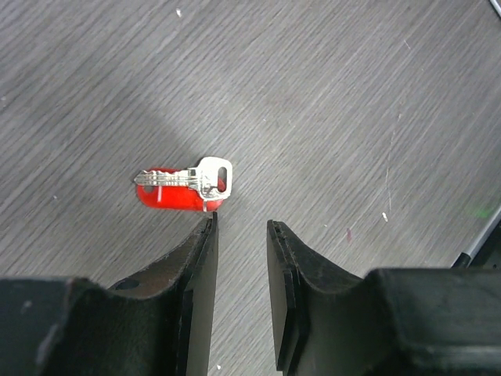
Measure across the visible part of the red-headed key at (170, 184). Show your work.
True size ≈ 5.3 cm
Opposite edges: (136, 184), (231, 184)
Size in pixels = 231 - 136 = 95 px
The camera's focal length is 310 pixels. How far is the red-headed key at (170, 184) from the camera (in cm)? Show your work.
Distance from the camera = focal length * true size / size in pixels = 310 * 5.3 / 95 = 17.3 cm
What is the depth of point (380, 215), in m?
0.23
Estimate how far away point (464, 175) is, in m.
0.26
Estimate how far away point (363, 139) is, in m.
0.22
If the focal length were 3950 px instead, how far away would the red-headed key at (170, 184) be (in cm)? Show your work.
Distance from the camera = focal length * true size / size in pixels = 3950 * 5.3 / 95 = 220.4 cm
